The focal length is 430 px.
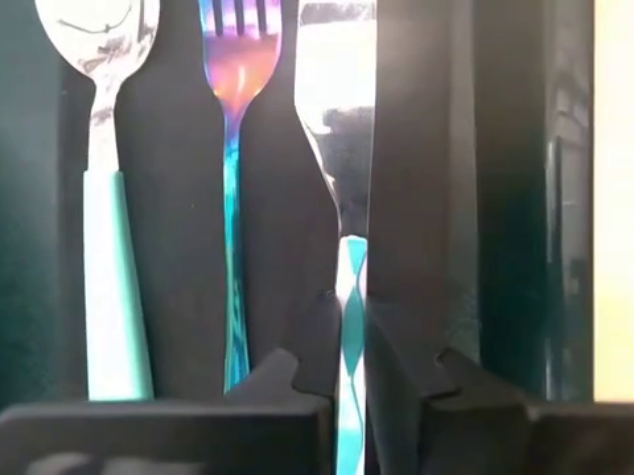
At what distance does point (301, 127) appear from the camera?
0.386 feet

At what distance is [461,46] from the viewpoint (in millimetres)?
106

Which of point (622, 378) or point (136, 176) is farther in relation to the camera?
point (136, 176)

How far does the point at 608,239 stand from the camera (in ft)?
0.33

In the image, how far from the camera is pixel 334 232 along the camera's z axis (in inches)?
4.72

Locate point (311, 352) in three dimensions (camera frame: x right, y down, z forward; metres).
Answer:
(-0.001, 0.020, 0.072)

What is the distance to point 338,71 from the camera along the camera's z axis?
0.373 feet

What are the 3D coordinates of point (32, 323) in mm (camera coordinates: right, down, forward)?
(-97, 29, 142)

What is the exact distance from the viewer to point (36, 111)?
0.446ft

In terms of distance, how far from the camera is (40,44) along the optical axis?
0.438 feet

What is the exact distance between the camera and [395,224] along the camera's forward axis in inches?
4.53

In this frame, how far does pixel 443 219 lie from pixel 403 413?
5.8cm

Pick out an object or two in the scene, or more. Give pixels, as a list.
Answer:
- knife (352, 331)

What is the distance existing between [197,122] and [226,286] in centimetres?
5.1

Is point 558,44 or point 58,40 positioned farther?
point 58,40

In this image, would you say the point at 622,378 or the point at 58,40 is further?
the point at 58,40

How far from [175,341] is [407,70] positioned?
0.345 ft

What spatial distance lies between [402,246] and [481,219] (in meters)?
0.02
